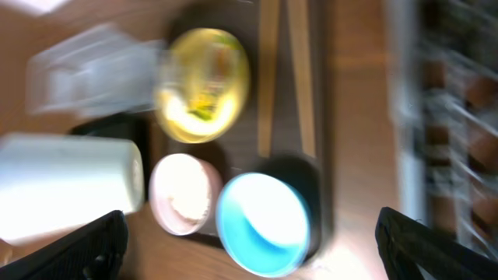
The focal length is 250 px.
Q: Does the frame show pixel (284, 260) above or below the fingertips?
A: below
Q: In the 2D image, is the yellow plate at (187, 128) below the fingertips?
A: no
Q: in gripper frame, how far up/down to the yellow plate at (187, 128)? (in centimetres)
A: down by 9.3 cm
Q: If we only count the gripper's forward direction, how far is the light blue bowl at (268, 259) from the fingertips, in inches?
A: around 6.1 in
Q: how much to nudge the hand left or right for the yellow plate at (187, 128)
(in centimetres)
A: left by 10.3 cm
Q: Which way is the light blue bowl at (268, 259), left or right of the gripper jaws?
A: right
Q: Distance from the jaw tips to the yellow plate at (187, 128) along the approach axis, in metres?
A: around 0.328 m
